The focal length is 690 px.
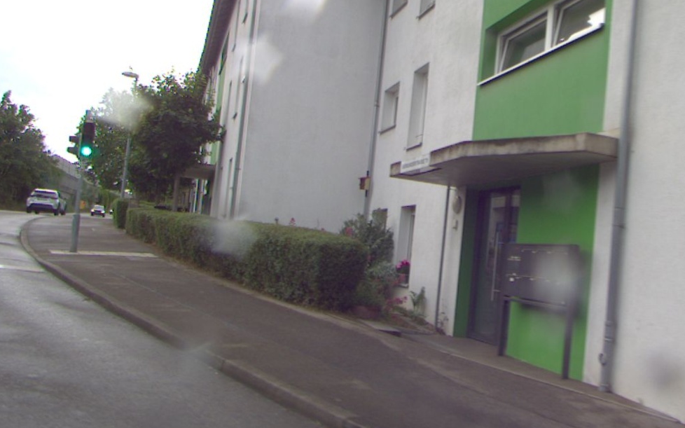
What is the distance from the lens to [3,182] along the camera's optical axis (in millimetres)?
74441

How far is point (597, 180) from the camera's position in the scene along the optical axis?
25.2 feet

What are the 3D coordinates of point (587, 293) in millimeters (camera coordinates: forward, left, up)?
(7581, -2799, -878)

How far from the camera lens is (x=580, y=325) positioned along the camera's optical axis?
766cm

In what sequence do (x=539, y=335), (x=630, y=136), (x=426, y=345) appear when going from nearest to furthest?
(x=630, y=136) → (x=539, y=335) → (x=426, y=345)

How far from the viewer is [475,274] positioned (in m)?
11.1

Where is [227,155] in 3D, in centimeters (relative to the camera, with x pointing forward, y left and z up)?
(2167, 340, 169)

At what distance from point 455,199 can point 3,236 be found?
15.6 m

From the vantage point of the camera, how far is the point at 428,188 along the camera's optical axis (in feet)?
42.9

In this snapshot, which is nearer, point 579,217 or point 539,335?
point 579,217

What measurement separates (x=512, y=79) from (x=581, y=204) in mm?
2869

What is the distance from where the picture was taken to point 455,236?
1154cm

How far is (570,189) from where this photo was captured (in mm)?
8205

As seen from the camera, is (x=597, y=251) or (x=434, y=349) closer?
(x=597, y=251)

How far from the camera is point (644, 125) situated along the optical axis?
6941 millimetres

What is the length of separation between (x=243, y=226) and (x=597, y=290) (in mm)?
7704

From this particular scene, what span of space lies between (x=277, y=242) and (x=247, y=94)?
251 inches

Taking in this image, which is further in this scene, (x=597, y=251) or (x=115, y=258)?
(x=115, y=258)

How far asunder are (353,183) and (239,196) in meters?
2.69

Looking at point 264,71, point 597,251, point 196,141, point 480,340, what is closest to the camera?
point 597,251

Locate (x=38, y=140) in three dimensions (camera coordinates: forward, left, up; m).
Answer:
(77.29, 31.16, 7.29)

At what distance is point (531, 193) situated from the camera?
9.11 m

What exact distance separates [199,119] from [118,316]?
1442 centimetres
